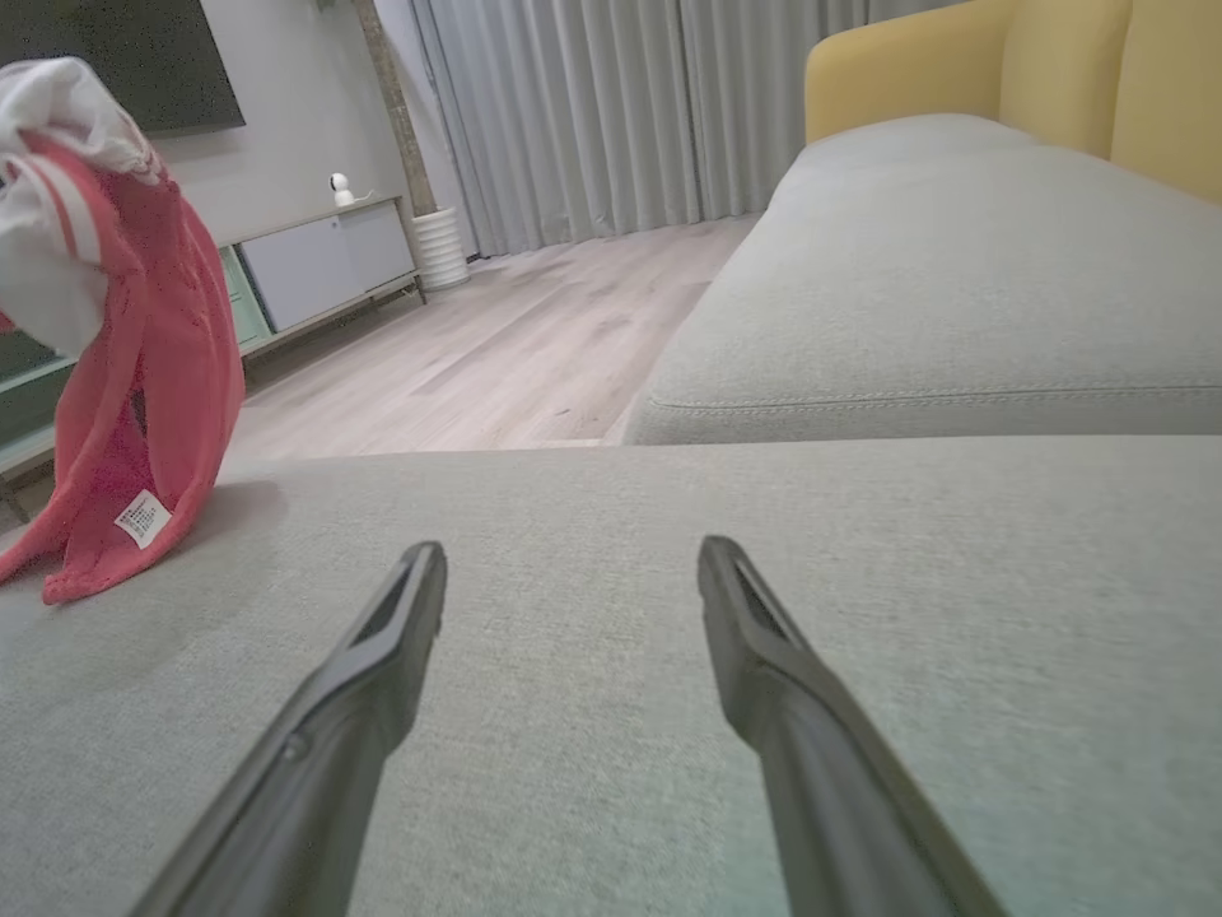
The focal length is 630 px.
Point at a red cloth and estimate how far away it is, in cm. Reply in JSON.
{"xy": [163, 352], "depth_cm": 34.0}
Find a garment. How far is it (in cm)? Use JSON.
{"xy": [89, 240], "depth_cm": 27.8}
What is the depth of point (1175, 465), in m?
0.24
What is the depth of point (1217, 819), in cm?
12.2
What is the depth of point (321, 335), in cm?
295.1
